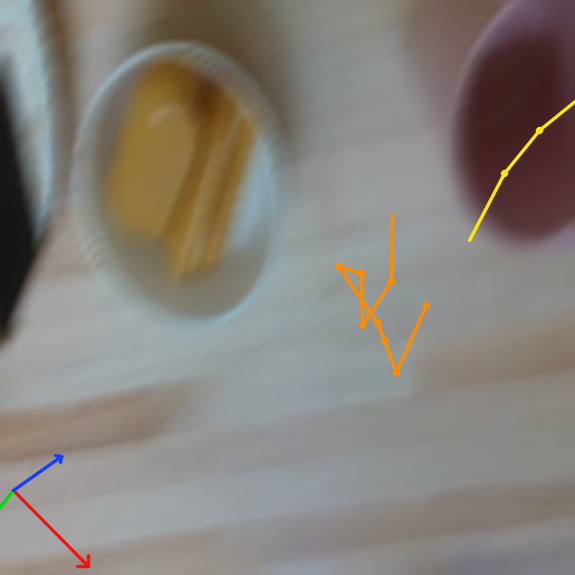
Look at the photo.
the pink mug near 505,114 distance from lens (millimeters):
324
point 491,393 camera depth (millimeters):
400
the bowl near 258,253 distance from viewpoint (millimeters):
327
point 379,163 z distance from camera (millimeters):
339
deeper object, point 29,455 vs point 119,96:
point 29,455
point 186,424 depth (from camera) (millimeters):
408
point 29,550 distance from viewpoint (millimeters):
446
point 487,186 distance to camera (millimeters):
285
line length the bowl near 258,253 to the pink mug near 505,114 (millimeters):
155
